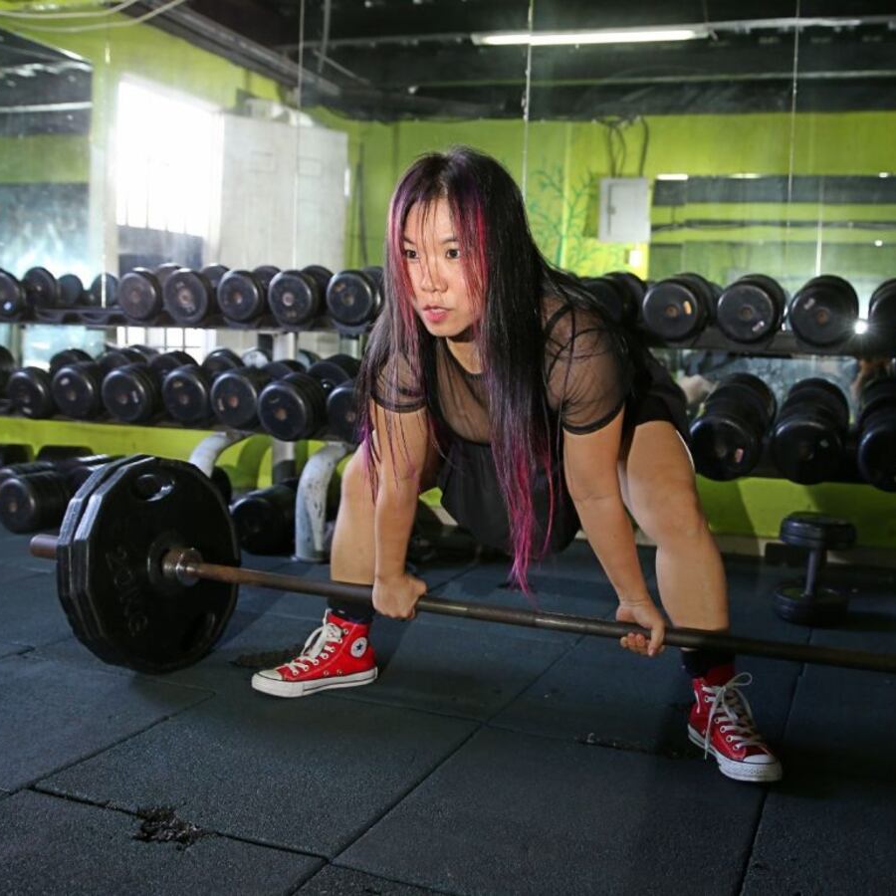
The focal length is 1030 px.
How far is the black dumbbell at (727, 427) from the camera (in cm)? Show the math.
Edges: (732, 374), (732, 481)
Actual size ~ 28.7 cm
Apparent size = 481 - 374 = 107 px
Distance = focal length * actual size / apparent size = 1030 * 28.7 / 107 = 276.3 cm
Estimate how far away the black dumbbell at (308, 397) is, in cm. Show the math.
Edges: (258, 416), (354, 387)
Actual size ~ 32.1 cm
Apparent size = sqrt((354 - 258)**2 + (416 - 387)**2) = 100 px
Distance = focal length * actual size / apparent size = 1030 * 32.1 / 100 = 330.6 cm
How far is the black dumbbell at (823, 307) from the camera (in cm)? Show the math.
Edges: (823, 275), (823, 349)
Actual size ~ 21.7 cm
Apparent size = 349 - 275 = 74 px
Distance = focal length * actual size / apparent size = 1030 * 21.7 / 74 = 302.0 cm
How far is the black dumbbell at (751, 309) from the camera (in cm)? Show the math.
Edges: (750, 274), (750, 345)
Actual size ~ 21.1 cm
Apparent size = 345 - 274 = 71 px
Distance = focal length * actual size / apparent size = 1030 * 21.1 / 71 = 306.1 cm
